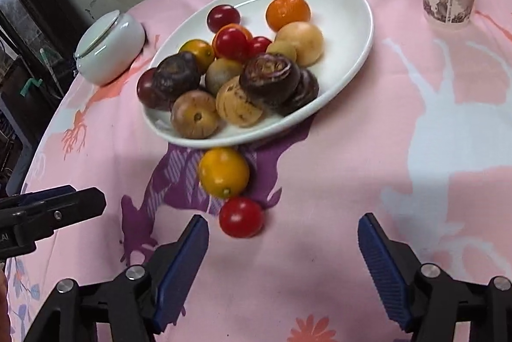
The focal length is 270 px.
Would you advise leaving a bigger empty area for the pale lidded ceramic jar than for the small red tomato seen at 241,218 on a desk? yes
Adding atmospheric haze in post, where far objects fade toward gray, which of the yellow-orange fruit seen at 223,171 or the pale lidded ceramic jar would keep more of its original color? the yellow-orange fruit
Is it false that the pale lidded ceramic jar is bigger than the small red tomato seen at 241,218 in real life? no
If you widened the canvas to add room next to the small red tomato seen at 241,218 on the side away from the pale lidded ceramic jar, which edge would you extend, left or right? right
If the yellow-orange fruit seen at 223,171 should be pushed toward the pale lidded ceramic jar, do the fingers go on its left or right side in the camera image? right
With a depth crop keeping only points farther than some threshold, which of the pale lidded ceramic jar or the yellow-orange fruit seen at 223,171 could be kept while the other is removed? the pale lidded ceramic jar
